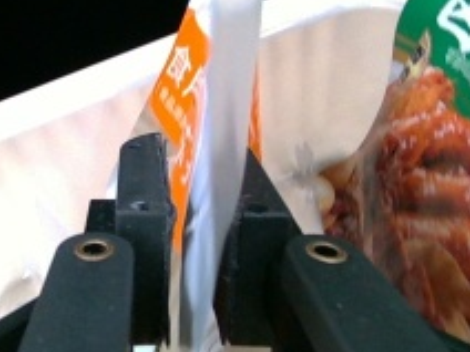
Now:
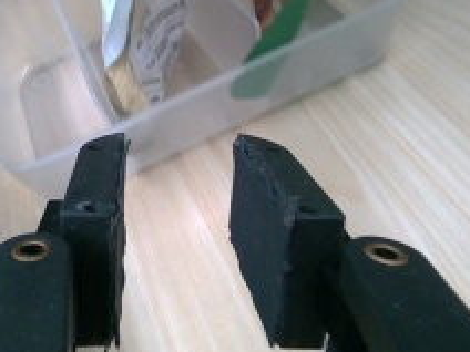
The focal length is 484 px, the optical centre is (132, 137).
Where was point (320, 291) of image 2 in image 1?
on the gripper
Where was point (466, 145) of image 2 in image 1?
out of view
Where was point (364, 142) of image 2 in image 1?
out of view
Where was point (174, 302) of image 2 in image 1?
out of view
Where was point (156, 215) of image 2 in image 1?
out of view
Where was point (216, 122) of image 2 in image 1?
out of view
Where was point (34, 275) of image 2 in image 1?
on the gripper
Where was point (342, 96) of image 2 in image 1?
out of view
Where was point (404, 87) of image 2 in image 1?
out of view
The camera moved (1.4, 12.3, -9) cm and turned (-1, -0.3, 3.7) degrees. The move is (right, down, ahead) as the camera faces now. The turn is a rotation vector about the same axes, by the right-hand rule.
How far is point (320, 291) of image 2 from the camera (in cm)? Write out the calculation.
Same point in image 1: it moves with the camera, so can't triangulate
Depth ≈ 7.4 cm
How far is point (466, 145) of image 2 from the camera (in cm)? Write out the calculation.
Same point in image 1: out of view, so can't triangulate
Depth ≈ 22.6 cm
